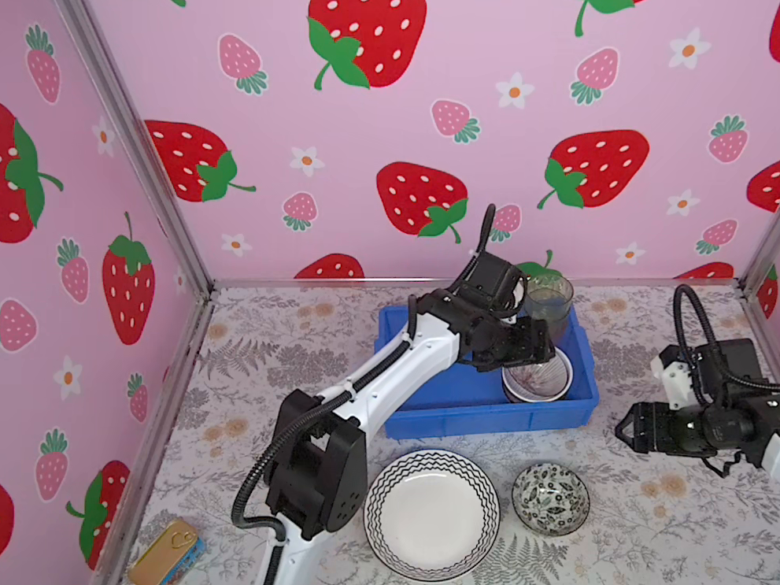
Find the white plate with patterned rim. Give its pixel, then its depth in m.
(430, 514), 0.895 m
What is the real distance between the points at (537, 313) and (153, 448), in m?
0.730
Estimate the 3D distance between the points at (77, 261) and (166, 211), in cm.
26.8
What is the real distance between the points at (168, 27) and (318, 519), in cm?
76.4
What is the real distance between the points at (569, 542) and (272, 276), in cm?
83.3
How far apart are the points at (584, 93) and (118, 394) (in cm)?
94.7
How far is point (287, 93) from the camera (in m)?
0.956
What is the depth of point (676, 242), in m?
1.198
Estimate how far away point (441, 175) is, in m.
1.086
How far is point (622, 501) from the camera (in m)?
0.931
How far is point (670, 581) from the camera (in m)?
0.852
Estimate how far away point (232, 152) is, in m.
1.040
